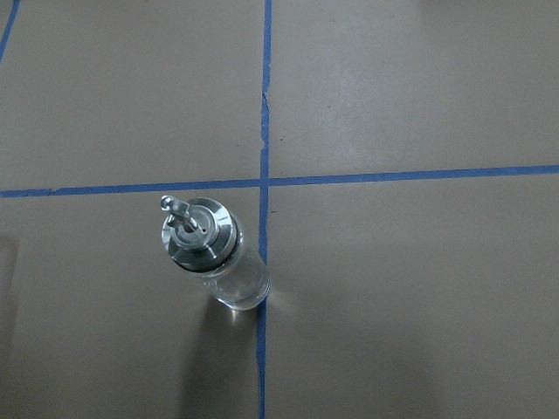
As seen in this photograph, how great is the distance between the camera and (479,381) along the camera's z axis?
15.03 inches

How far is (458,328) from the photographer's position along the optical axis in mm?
401

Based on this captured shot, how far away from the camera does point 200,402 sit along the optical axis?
396mm

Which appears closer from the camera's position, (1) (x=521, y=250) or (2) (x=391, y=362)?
(2) (x=391, y=362)

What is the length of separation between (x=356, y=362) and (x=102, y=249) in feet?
1.01

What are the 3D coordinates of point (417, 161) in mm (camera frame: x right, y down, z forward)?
(160, -54, 472)

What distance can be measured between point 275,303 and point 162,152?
9.35 inches

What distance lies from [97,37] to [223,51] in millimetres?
194

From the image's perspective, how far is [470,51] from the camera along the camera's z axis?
0.52m

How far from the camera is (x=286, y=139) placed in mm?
499

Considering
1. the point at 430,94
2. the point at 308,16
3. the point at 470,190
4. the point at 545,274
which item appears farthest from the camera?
the point at 308,16

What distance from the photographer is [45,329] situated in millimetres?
437

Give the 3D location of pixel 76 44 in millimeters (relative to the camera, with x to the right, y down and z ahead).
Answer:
(-298, -239, 588)

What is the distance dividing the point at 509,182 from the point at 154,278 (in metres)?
0.41

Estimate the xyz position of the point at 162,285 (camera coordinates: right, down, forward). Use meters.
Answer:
(-0.129, 0.085, 0.444)

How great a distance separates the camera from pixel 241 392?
396mm

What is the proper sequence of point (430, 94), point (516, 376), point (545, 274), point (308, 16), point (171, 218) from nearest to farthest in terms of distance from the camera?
point (171, 218), point (516, 376), point (545, 274), point (430, 94), point (308, 16)

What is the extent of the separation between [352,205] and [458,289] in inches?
5.50

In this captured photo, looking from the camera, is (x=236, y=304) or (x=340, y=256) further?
(x=340, y=256)

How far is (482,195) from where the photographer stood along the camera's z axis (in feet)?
1.47

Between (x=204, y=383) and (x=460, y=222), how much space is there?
318 mm

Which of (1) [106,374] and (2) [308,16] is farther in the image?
(2) [308,16]

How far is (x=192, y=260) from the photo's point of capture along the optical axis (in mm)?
279
